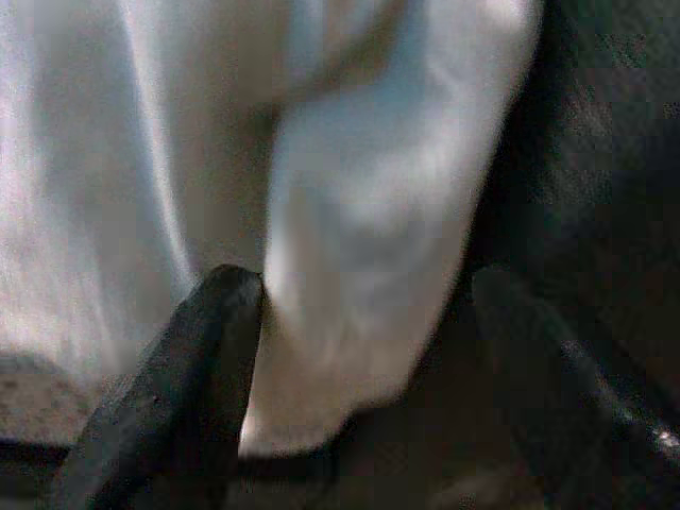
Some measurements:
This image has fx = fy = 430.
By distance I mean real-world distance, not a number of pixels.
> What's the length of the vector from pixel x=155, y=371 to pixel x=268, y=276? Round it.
The distance is about 4 cm.
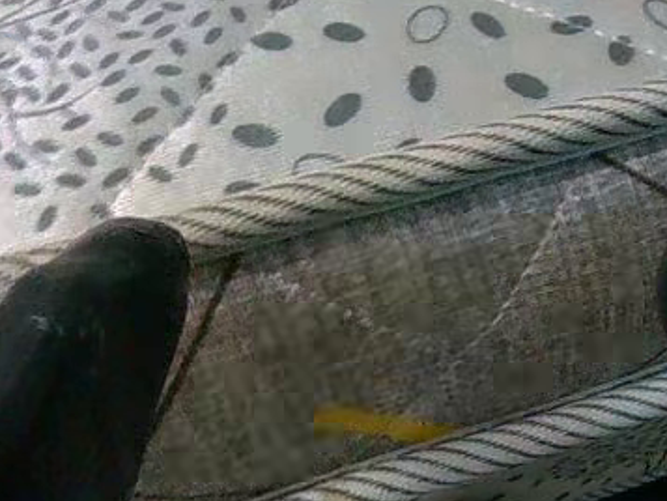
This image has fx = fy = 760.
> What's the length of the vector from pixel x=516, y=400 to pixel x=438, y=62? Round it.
The distance is about 7 cm.
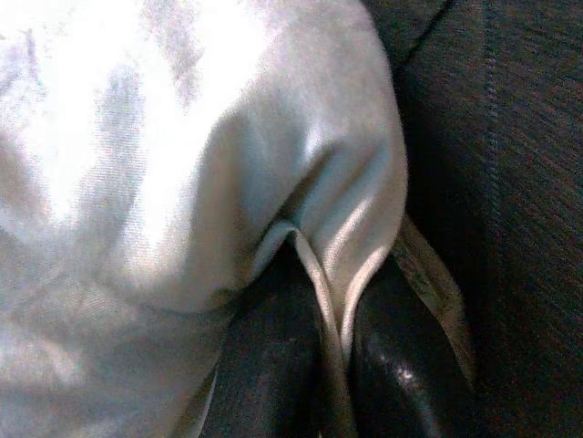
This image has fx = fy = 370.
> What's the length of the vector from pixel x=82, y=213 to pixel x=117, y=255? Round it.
The distance is about 1 cm.
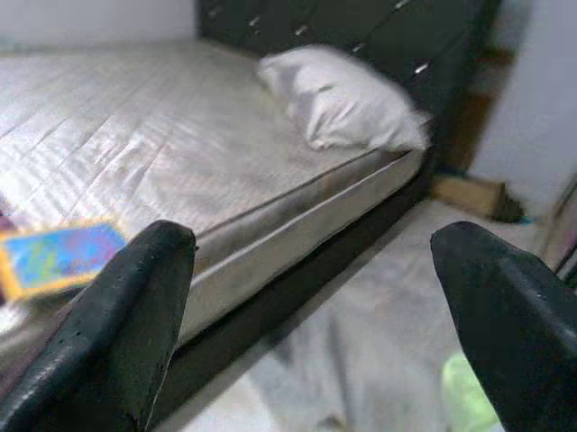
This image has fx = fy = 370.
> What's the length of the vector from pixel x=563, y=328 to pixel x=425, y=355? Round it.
The distance is about 99 cm.
